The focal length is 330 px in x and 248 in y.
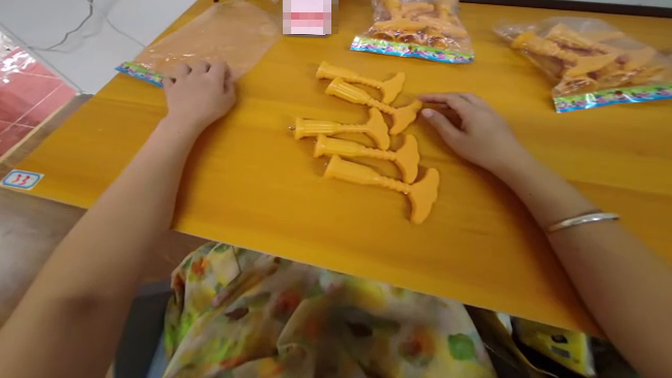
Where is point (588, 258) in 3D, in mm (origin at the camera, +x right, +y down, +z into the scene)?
(192, 64, 309)

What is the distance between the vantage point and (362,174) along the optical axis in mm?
342

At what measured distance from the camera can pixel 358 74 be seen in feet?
1.345

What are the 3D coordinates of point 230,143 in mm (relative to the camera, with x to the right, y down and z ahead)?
(-125, -69, 375)

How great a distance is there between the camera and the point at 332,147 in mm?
354

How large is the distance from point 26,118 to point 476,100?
78.08 inches

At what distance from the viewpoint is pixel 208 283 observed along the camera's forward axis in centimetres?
58.7

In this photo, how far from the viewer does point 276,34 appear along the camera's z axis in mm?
455

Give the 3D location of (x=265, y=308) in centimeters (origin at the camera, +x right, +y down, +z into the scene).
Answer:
(-9.6, 19.5, 49.2)

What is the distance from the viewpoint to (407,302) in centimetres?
47.7

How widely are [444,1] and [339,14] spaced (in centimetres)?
17.1

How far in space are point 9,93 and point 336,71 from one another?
2056 mm

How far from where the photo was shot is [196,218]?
0.347m

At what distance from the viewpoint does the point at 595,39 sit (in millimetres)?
417

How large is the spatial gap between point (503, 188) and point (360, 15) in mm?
407

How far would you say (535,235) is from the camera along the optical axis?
35.9 cm

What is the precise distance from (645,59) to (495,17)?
19.9 cm
